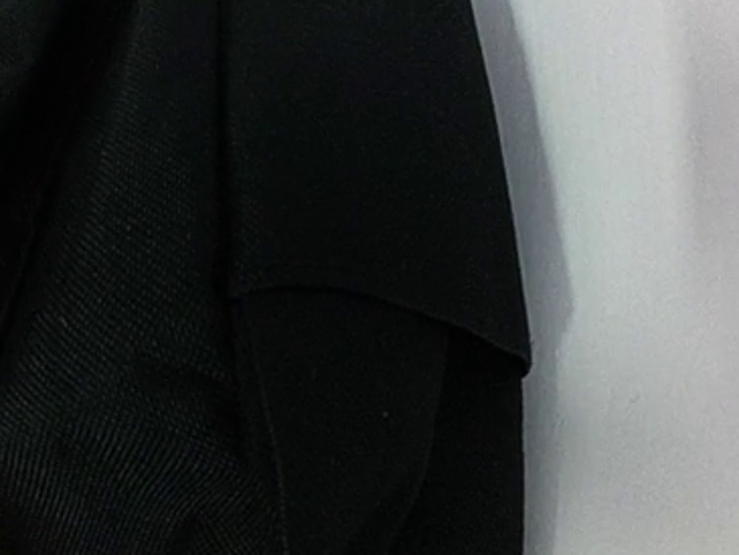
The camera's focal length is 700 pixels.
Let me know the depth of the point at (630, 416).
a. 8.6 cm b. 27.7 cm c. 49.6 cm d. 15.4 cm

d

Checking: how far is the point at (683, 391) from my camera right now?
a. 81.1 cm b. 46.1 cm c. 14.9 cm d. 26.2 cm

c

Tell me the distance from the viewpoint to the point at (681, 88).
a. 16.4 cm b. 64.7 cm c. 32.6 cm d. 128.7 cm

a

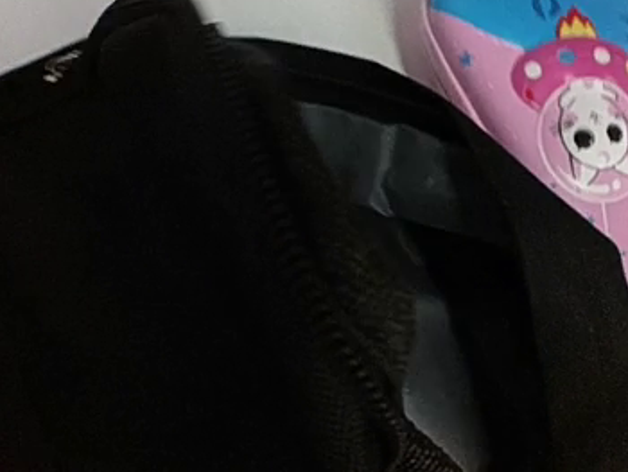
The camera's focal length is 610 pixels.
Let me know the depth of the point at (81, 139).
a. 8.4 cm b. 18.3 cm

b

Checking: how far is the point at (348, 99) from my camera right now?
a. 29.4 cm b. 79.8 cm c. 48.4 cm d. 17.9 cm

d

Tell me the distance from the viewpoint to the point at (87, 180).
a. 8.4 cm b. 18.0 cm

b

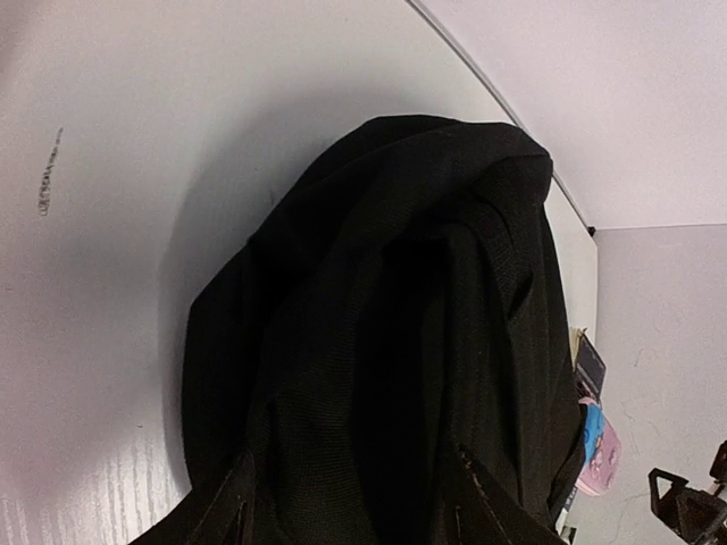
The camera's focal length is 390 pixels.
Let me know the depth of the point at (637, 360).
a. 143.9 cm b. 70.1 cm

b

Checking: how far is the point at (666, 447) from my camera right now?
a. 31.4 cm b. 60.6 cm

b

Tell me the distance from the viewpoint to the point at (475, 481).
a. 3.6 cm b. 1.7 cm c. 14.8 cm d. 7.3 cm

d

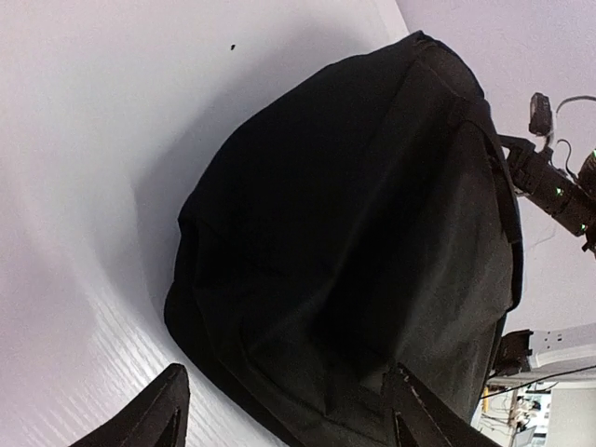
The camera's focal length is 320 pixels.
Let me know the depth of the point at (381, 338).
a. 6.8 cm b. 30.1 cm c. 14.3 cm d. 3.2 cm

c

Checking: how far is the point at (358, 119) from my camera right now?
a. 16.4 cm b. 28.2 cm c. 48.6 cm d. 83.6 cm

a

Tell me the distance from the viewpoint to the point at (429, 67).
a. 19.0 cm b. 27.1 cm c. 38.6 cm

a

